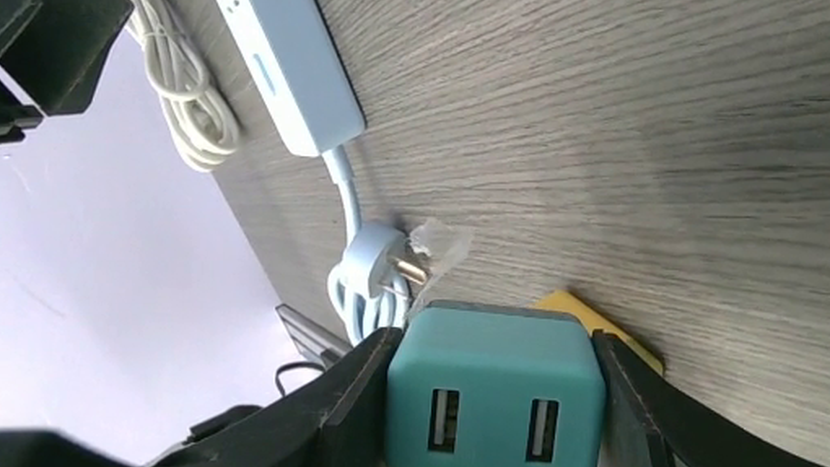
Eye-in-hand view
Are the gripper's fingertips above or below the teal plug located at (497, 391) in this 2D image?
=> Above
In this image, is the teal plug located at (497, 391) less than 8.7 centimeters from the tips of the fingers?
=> Yes
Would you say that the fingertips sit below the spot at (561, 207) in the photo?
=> Yes
